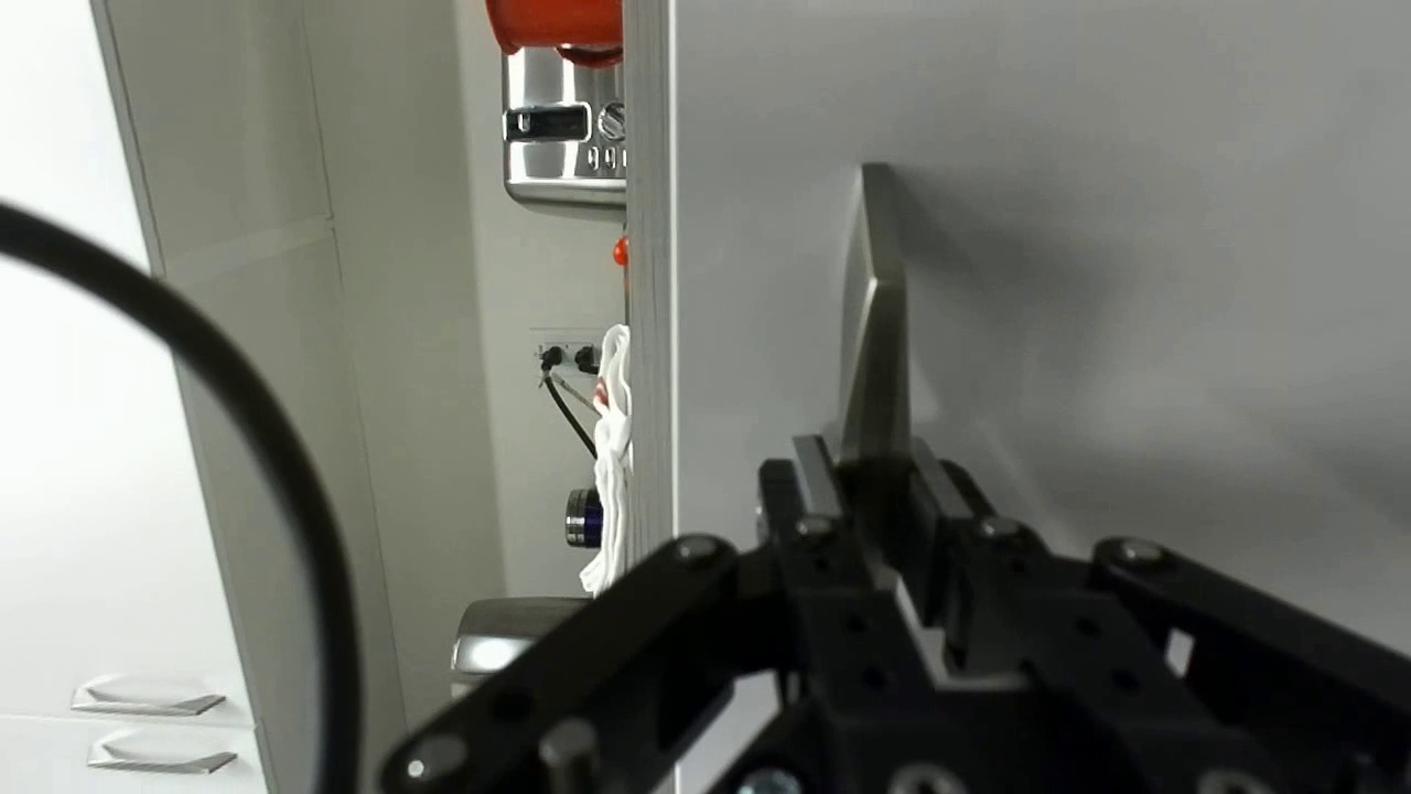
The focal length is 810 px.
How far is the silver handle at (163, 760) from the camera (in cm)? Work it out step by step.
Real span ≈ 15.4 cm
Opposite edges: (91, 755), (224, 765)
Span in the image = sqrt((224 - 91)^2 + (765 - 755)^2) = 133 px
Depth = focal length * real span / span in the image = 810 * 15.4 / 133 = 93.8 cm
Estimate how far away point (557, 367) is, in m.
1.057
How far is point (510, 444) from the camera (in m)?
1.117
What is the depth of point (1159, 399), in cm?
16.7
